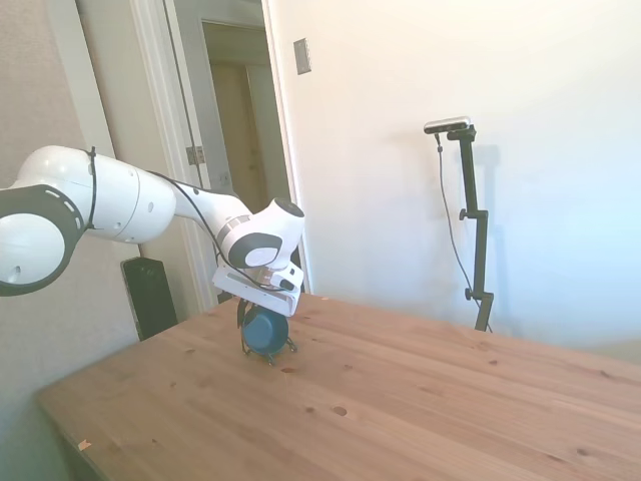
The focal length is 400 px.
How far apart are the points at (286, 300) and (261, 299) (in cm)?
5.7
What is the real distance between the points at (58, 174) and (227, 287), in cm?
47.5
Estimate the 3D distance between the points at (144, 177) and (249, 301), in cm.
43.1
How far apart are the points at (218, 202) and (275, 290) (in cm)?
22.4
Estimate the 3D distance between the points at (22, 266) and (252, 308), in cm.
56.6
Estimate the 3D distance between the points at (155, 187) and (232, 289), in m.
0.382
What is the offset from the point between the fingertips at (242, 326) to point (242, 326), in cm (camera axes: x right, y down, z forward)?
0.3, -0.3, -1.5
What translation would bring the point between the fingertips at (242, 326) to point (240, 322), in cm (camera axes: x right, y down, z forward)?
-0.1, -1.4, -2.0
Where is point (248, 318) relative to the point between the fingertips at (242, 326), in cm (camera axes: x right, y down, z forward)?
2.0, -2.5, -2.9
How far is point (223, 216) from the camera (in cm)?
74.2
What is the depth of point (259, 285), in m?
0.850
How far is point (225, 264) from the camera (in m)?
0.855
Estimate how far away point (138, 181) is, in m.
0.531
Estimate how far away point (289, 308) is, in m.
0.882
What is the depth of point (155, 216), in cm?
54.5
